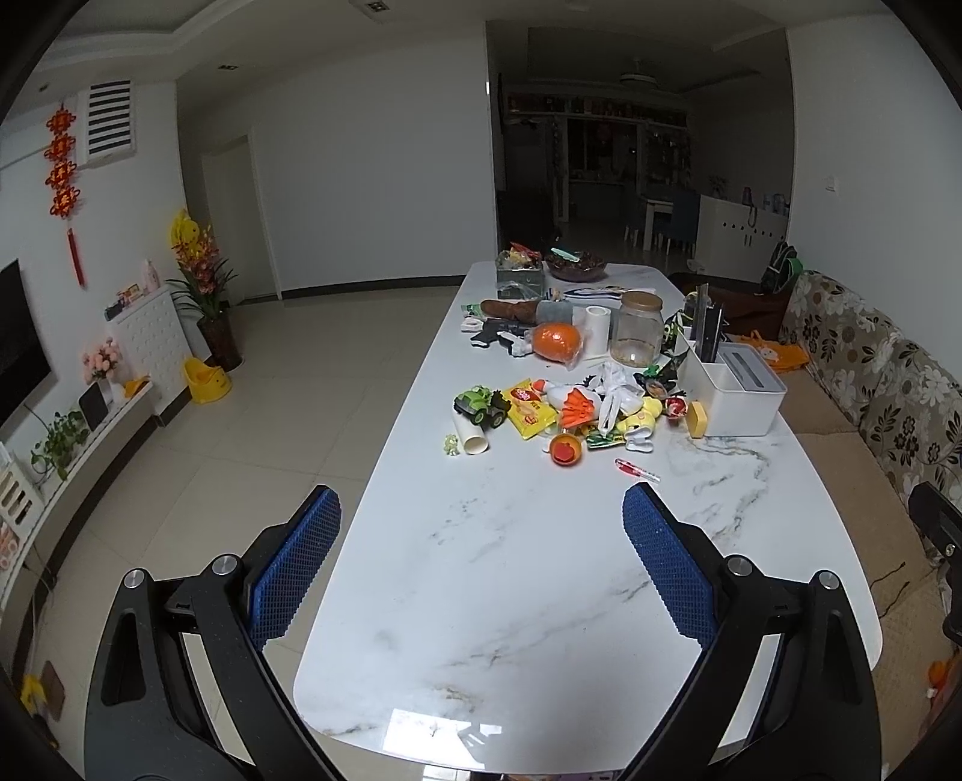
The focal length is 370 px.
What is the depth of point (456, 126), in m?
2.569
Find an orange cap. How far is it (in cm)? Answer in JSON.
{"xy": [567, 450], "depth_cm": 54.8}
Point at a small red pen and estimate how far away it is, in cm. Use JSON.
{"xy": [637, 469], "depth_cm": 53.0}
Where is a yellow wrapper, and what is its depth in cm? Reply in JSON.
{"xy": [530, 408], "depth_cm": 63.4}
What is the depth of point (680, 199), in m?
3.703
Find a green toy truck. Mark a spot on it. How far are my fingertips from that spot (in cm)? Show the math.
Where the fingertips would meet: at (483, 486), depth ≈ 13.1 cm
Green toy truck: at (480, 408), depth ≈ 58.1 cm
Ahead = object depth − fingertip depth = 58.1 − 13.1 = 45.0 cm
Right of the fingertips ≈ -0.6 cm
Down from the fingertips ≈ -0.6 cm
Total distance = √(ahead² + right² + down²) = √(45.0² + (-0.6)² + (-0.6)²) = 45.0 cm
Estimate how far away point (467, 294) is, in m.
1.183
